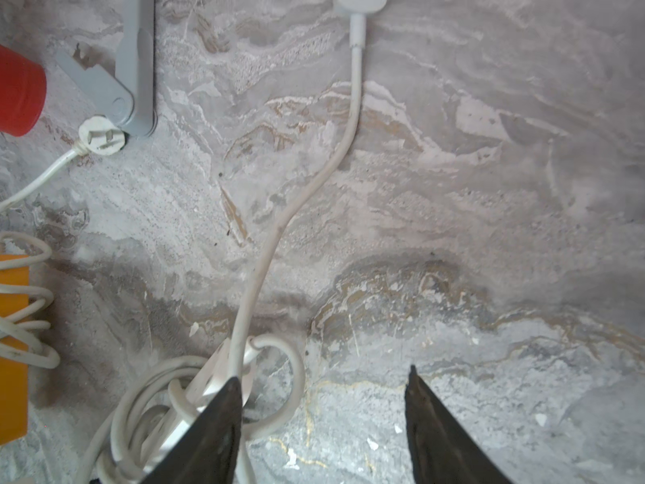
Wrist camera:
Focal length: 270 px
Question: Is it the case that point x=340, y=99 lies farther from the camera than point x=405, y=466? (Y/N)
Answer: Y

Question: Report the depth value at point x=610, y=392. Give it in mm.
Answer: 137 millimeters

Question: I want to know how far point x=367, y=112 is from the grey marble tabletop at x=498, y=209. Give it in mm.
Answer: 105 millimeters

